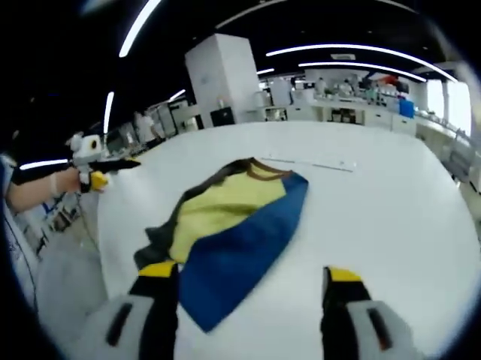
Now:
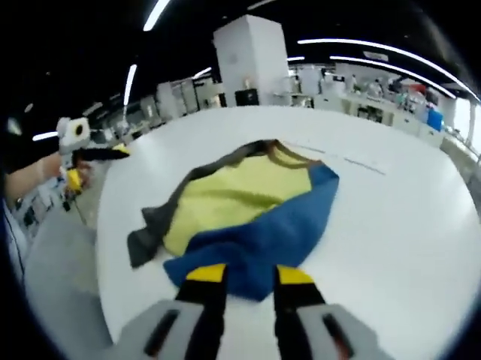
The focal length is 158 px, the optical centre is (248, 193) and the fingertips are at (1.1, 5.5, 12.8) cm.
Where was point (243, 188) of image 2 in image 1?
[228, 202]
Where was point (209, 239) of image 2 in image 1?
[204, 246]
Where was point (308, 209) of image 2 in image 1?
[282, 212]
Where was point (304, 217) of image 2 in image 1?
[279, 219]
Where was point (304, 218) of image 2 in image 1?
[280, 219]
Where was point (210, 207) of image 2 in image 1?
[204, 220]
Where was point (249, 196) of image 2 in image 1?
[234, 207]
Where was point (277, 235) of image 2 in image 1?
[258, 235]
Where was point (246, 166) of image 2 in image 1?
[230, 184]
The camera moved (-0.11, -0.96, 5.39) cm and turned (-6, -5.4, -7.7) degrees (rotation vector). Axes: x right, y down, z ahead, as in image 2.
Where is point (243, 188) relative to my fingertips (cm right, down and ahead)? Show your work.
Match in image 1: (228, 202)
Lens distortion: small
With the camera's turn undone = (228, 202) rotated by (6, 5.4, 7.7) degrees = (243, 184)
Parallax in y = 184 - 188 = -4 px, too small to triangulate
Depth ≈ 24.7 cm
Right of the camera = (x - centre x) × depth / focal length = (243 - 248) × 24.7 / 158 = -0.8 cm
Down from the camera = (y - centre y) × depth / focal length = (188 - 193) × 24.7 / 158 = -0.8 cm
From the fingertips = (right, down, depth) - fingertips = (-0.8, -0.8, 24.7) - (1.1, 5.5, 12.8) = (-1.9, -6.3, 11.9) cm
Between the fingers? no
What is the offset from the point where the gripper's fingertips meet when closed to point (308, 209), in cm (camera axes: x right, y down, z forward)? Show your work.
Match in image 1: (282, 212)
Lens distortion: too large to triangulate
Depth ≈ 18.2 cm
Right of the camera ≈ 7.3 cm
Down from the camera ≈ 2.0 cm
From the fingertips = (right, down, depth) - fingertips = (7.3, 2.0, 18.2) - (1.1, 5.5, 12.8) = (6.2, -3.5, 5.4) cm
Between the fingers? no
